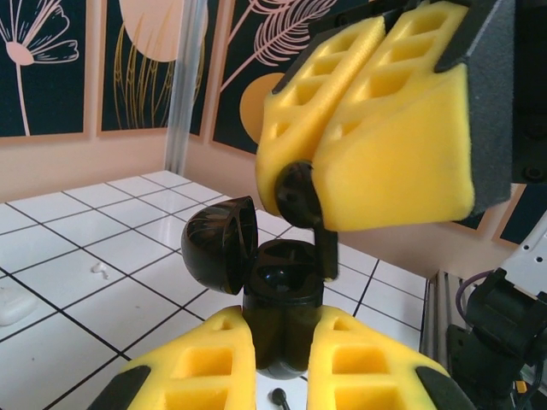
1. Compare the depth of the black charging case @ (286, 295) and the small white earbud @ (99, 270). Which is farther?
small white earbud
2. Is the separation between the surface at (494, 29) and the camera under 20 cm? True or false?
true
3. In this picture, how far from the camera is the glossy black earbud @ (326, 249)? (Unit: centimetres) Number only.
8.1
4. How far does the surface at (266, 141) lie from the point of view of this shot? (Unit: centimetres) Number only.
8.4
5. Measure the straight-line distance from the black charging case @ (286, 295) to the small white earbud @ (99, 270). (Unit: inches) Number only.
18.5
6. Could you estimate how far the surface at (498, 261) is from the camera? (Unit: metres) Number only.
0.681
